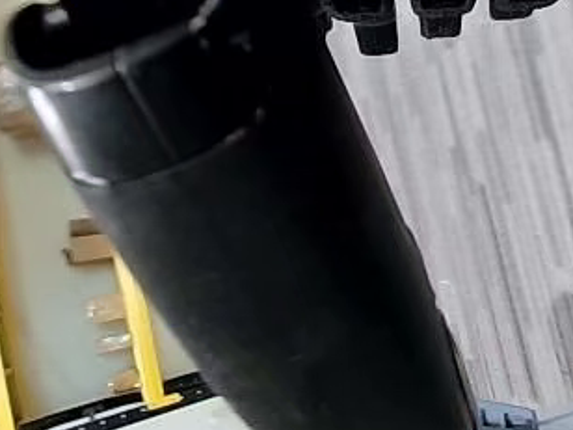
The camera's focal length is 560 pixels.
measured depth of the point at (x=313, y=365)	8 cm
nearer of the point at (x=261, y=369) and the point at (x=426, y=110)	the point at (x=261, y=369)
the point at (x=451, y=427) distance from viewpoint	9 cm
further back: the point at (x=521, y=181) or the point at (x=374, y=259)	the point at (x=521, y=181)
the point at (x=399, y=265) distance from lens	8 cm
line length the point at (x=451, y=427) to the point at (x=374, y=259)	4 cm
